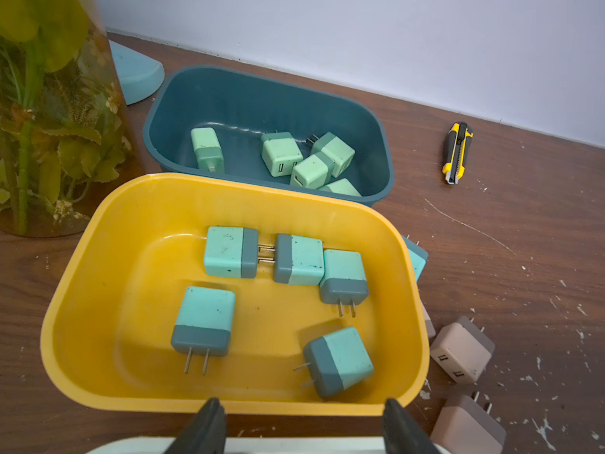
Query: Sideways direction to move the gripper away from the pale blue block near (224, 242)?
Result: right
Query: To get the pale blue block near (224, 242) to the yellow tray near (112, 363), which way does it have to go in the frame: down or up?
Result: down
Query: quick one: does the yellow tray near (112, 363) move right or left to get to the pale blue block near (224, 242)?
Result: right
